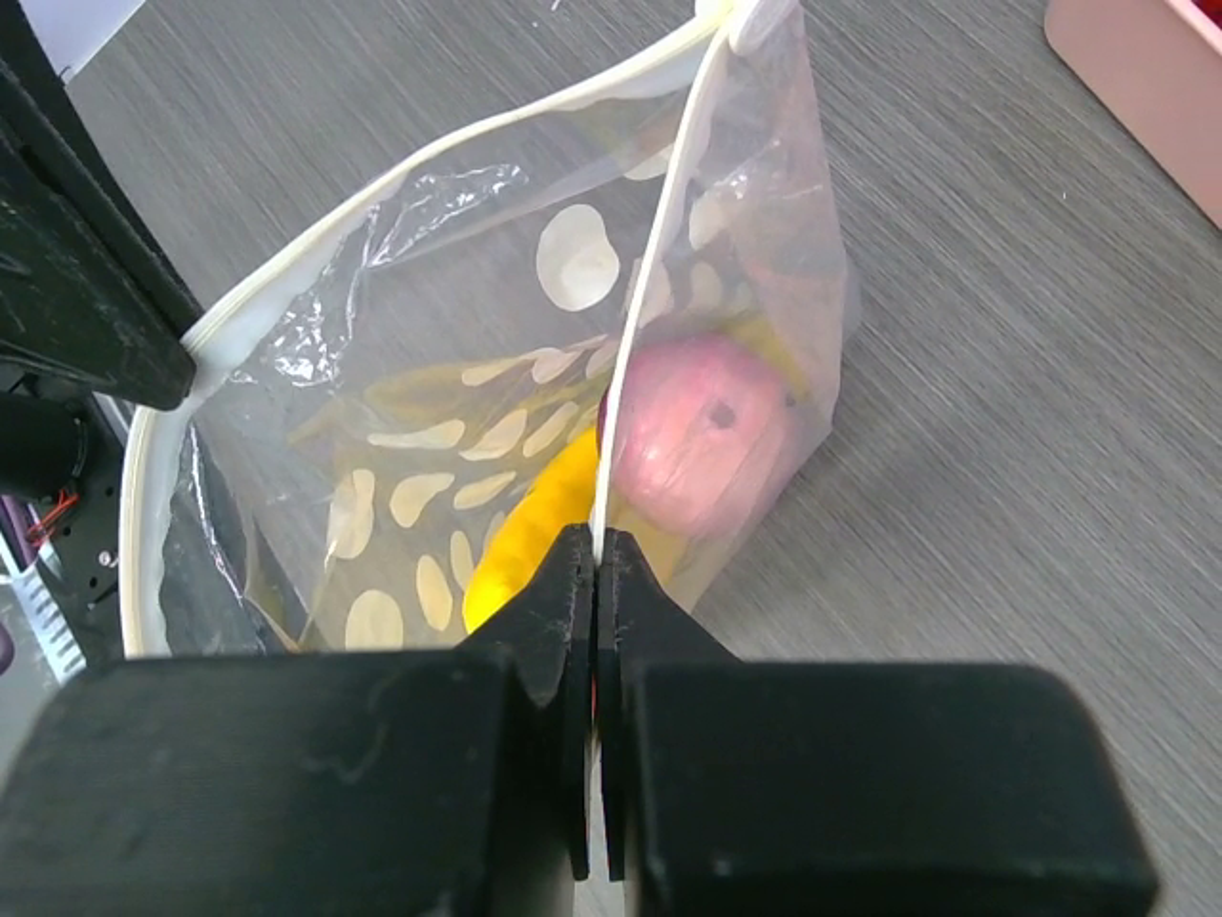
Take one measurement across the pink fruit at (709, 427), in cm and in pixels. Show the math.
True size ≈ 7.6 cm
Opposite edges: (709, 335), (709, 539)
Size in pixels = 539 − 335 = 204 px
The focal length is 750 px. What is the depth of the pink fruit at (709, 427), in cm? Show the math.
Distance = focal length × true size ÷ size in pixels = 750 × 7.6 ÷ 204 = 27.9 cm
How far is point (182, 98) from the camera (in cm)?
49.7
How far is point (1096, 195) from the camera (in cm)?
34.1
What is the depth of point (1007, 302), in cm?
34.6
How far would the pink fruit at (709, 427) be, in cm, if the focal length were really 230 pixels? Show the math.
Distance = focal length × true size ÷ size in pixels = 230 × 7.6 ÷ 204 = 8.6 cm
